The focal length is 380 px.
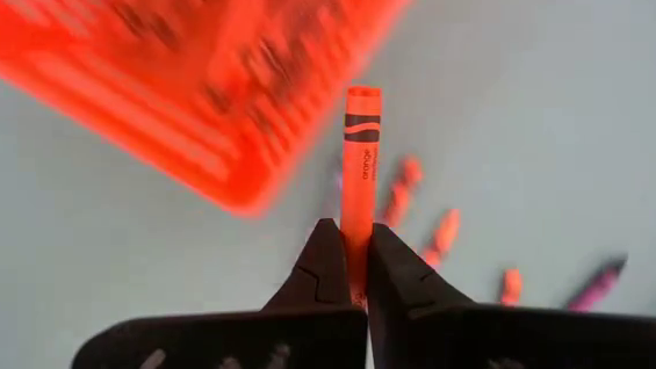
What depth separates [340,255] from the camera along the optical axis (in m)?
0.083

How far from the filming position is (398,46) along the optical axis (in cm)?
18.3

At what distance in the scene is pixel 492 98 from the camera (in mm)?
196

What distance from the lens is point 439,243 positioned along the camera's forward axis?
211 millimetres

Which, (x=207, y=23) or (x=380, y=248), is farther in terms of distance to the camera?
(x=207, y=23)

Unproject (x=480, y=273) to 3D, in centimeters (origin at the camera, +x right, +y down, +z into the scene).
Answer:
(8.9, 5.2, 22.2)

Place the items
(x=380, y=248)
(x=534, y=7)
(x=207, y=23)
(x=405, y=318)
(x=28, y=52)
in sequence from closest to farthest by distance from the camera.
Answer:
(x=405, y=318), (x=380, y=248), (x=28, y=52), (x=207, y=23), (x=534, y=7)

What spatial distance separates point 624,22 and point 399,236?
0.523 ft

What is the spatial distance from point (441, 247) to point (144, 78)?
6.88 inches

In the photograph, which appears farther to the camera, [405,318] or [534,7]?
[534,7]

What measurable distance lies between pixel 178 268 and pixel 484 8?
0.204m

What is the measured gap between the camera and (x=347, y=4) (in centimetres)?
16.6

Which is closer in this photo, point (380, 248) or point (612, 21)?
point (380, 248)

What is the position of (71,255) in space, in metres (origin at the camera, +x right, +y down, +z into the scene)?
(-0.131, 0.036, 0.186)

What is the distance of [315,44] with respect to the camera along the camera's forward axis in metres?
0.168

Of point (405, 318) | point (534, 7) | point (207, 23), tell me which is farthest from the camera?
point (534, 7)

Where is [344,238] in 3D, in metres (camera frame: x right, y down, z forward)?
(0.004, 0.013, 0.094)

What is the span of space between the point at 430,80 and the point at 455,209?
71 millimetres

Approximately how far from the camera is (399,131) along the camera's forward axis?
0.636 ft

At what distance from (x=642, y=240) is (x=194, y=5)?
28.2cm

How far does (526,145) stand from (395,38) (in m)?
0.093

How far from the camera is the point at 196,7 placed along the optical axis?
0.529 ft

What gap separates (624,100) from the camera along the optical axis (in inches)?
8.13
